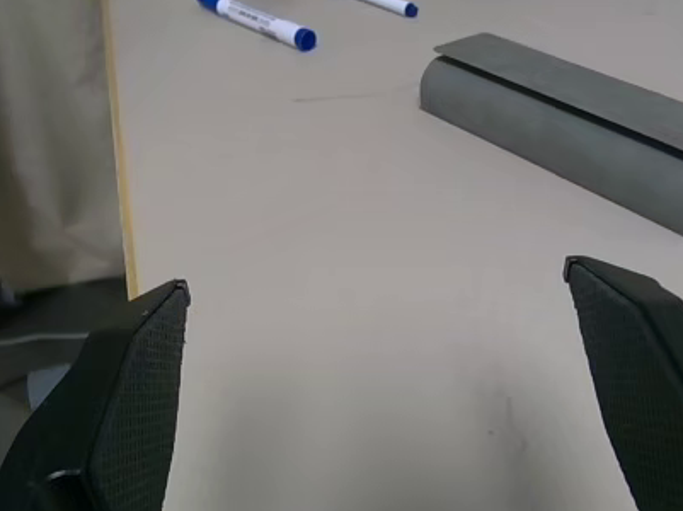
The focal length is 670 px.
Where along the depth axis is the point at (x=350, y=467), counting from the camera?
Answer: The camera is 20.1 cm from the point at (x=350, y=467).
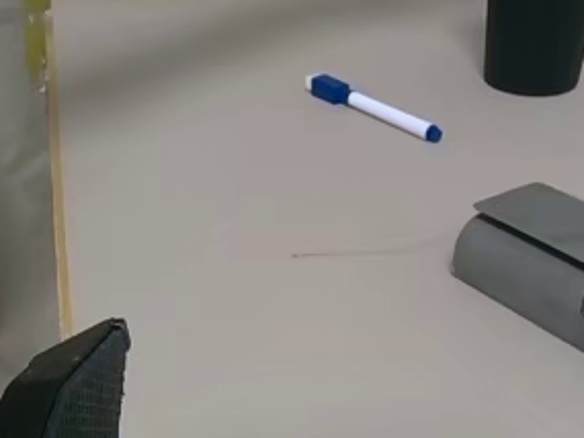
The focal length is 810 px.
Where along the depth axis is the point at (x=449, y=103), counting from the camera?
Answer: The camera is 51.6 cm from the point at (x=449, y=103).
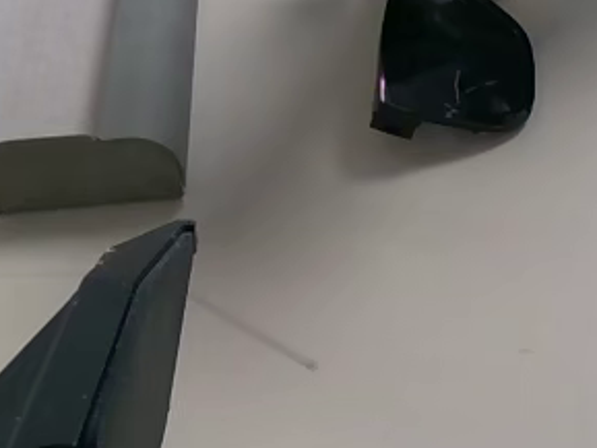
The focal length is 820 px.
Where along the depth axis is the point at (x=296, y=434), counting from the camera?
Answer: The camera is 20.3 cm from the point at (x=296, y=434).
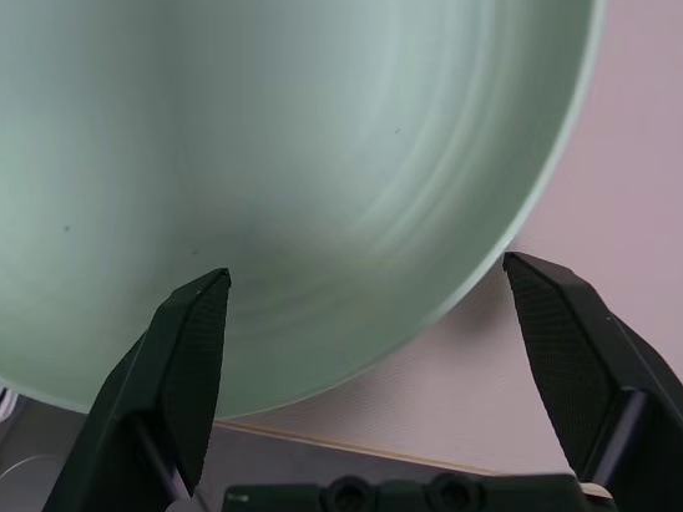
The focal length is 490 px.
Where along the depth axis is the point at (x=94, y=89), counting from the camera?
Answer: The camera is 13.8 cm from the point at (x=94, y=89).
